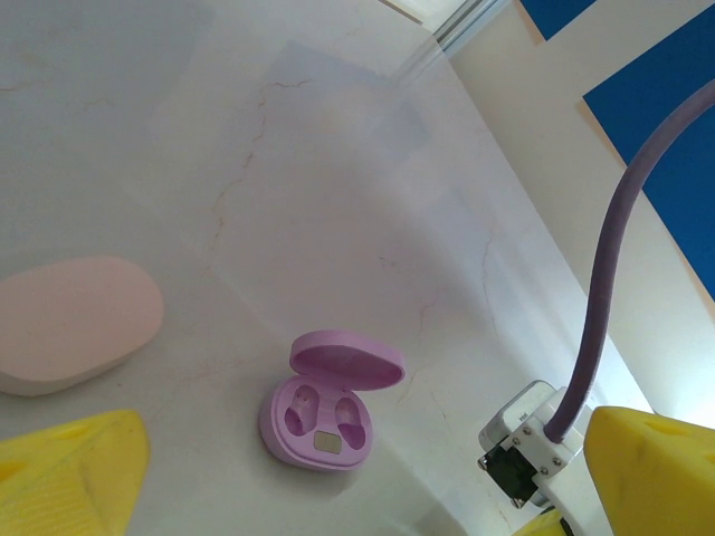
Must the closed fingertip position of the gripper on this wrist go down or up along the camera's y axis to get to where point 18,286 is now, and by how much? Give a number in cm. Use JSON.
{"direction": "up", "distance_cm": 2.9}

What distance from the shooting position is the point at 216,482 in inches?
6.98

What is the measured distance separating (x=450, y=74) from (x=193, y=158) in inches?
22.45

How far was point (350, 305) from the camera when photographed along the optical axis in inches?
11.11

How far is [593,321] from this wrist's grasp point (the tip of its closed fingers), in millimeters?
108

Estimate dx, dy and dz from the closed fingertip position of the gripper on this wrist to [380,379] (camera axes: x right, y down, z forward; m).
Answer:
(0.009, 0.020, 0.121)

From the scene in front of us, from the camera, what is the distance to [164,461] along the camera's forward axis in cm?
16.8

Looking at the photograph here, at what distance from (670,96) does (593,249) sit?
0.233 meters

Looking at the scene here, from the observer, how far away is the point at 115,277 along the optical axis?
0.535 ft

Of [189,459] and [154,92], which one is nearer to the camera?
[189,459]

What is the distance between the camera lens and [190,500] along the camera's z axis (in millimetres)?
168

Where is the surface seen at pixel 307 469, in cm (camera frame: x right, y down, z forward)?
(-2.4, 9.6, 20.7)

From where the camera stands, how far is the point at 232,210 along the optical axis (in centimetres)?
25.3

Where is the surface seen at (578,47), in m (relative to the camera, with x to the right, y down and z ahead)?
(0.338, -0.338, 0.669)

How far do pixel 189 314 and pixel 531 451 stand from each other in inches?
6.32

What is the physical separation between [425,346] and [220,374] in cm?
16.0

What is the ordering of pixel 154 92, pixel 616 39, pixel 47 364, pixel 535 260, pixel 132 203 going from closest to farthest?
pixel 47 364 → pixel 132 203 → pixel 154 92 → pixel 535 260 → pixel 616 39

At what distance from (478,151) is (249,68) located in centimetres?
37.5

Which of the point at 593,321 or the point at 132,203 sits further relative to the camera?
the point at 132,203

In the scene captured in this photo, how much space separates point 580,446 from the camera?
18.1cm

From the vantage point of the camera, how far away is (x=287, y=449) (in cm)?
18.9

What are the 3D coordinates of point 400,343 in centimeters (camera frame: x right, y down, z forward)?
(2.9, 5.2, 29.9)

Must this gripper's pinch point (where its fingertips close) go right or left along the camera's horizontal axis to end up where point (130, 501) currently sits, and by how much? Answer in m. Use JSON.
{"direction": "left", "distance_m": 0.048}

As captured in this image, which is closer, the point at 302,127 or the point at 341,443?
the point at 341,443

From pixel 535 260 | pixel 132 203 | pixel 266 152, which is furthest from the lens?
pixel 535 260

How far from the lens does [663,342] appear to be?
634 mm

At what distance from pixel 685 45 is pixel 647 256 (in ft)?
0.950
